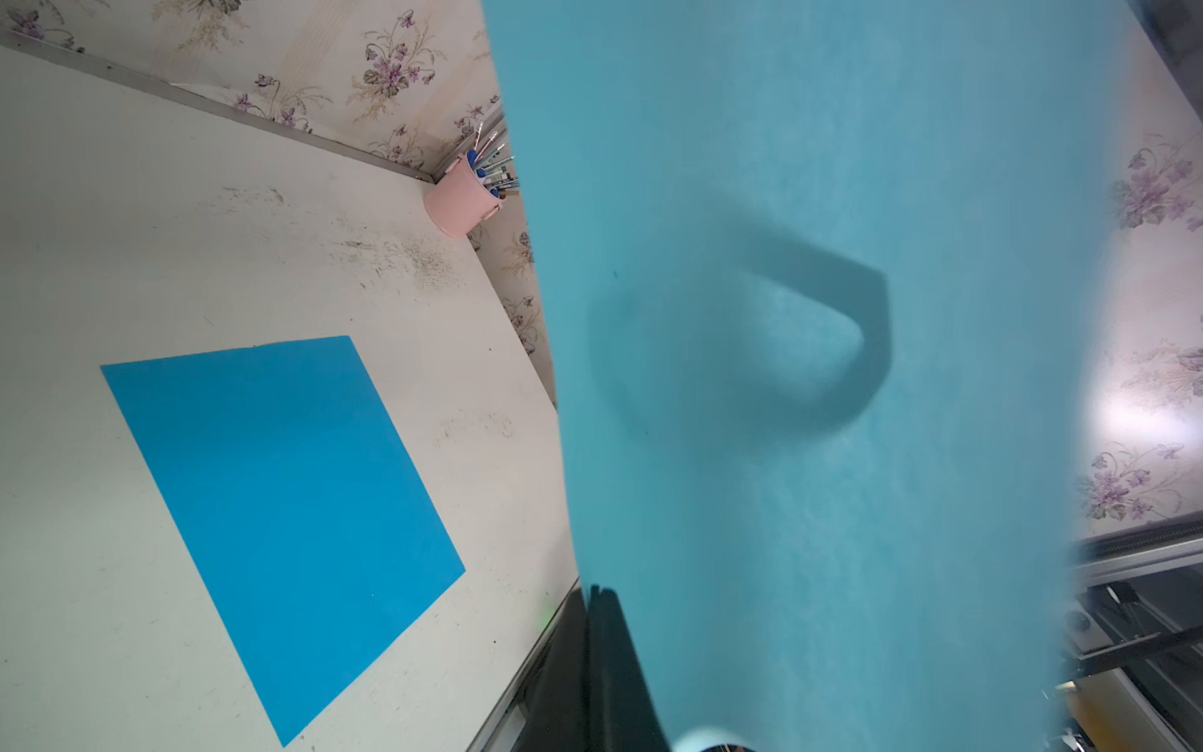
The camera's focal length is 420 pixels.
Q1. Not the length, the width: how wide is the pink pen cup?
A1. About 11.2cm

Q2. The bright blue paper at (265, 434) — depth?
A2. About 38.7cm

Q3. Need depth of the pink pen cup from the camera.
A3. About 74.5cm

